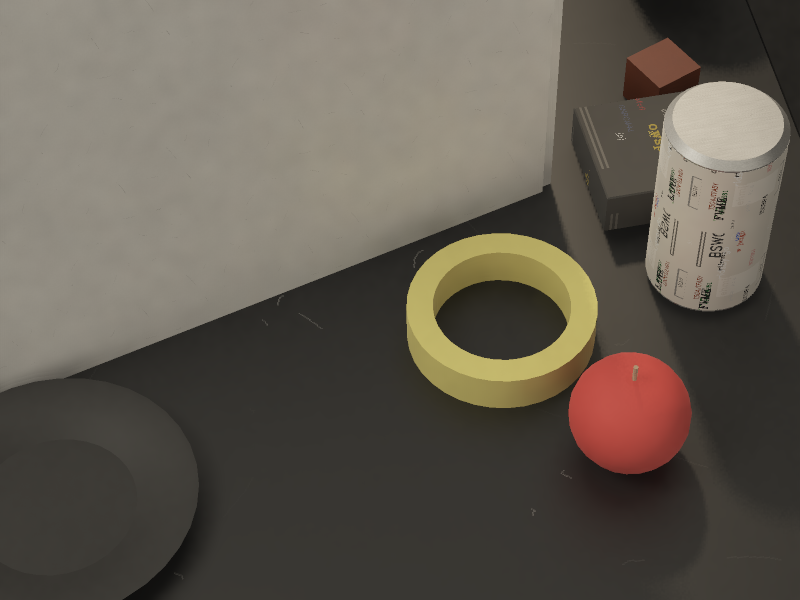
3D distance between the cube at [659, 71] and the can at [715, 194] (centimeters)	17.7
the cube at [659, 71] depth (from camera) (centimeters)	115.0
point [692, 195] range from camera (centimeters)	100.1
sensor-to-can at [715, 194] distance (centimeters)	99.4
point [665, 353] depth estimate (centimeters)	105.4
dist point [721, 298] to point [558, 464] (centimeters)	13.9
point [517, 270] to point [665, 353] dist (centimeters)	9.6
